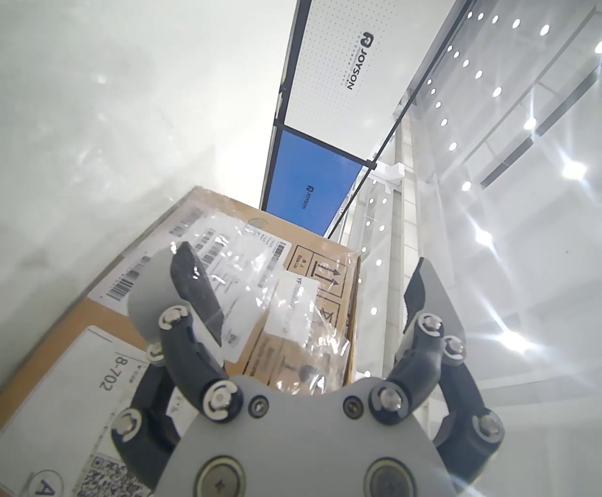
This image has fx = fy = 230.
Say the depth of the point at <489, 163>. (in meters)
Somewhere near 4.580 m.
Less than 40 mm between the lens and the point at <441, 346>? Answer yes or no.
No.
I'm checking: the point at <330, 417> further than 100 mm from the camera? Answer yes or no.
No.
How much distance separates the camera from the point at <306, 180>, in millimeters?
2642 mm from the camera.
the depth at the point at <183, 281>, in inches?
Looks like 3.5 in.
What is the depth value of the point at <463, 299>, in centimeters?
It's 455.5 cm away.
